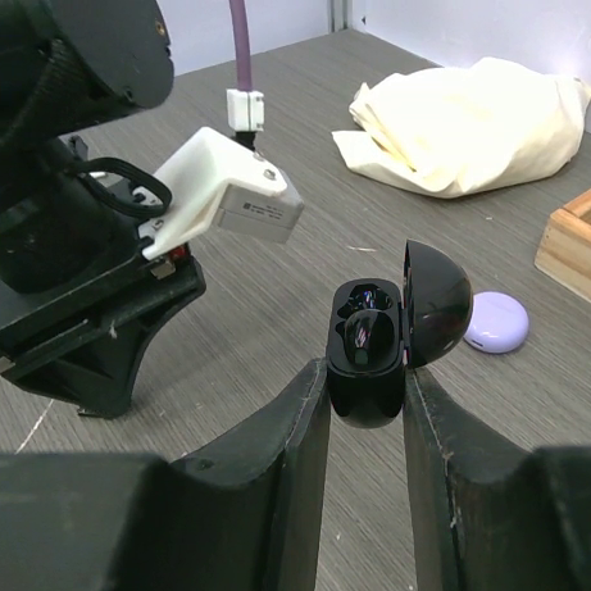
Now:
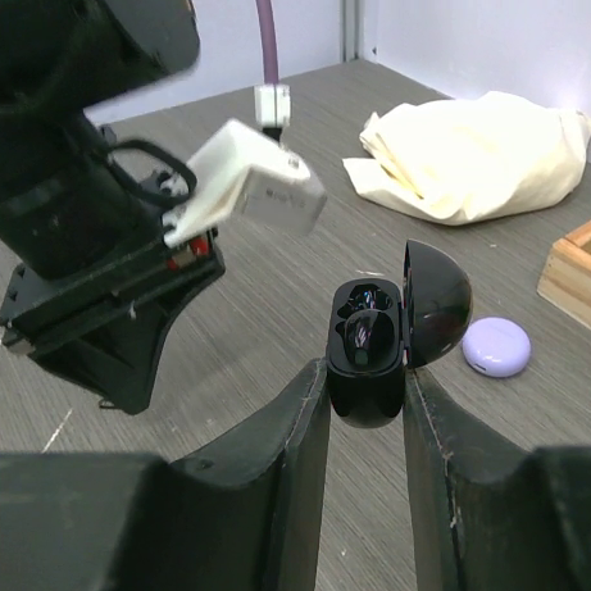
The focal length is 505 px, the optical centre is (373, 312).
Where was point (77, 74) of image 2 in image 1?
moved
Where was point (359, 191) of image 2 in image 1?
[350, 165]
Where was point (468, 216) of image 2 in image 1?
[462, 188]
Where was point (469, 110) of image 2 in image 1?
[462, 78]
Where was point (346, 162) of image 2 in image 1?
[336, 135]
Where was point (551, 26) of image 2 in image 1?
out of view
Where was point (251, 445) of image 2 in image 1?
on the gripper
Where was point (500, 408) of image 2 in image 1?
[498, 385]
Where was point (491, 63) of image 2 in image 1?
[485, 29]
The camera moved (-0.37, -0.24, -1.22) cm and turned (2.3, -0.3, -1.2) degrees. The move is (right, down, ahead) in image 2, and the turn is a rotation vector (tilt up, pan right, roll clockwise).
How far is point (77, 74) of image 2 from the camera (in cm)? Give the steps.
Match in image 1: it moved, so can't triangulate
Depth: about 15.5 cm
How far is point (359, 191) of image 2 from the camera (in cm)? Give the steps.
Match in image 1: (350, 165)
Lens distortion: small
Corrected for the turn = (350, 165) rotated by (-2.3, 0.3, 1.2) degrees = (356, 186)
Shift in y = 186 - 191 = -5 px, too small to triangulate
Depth: about 51.4 cm
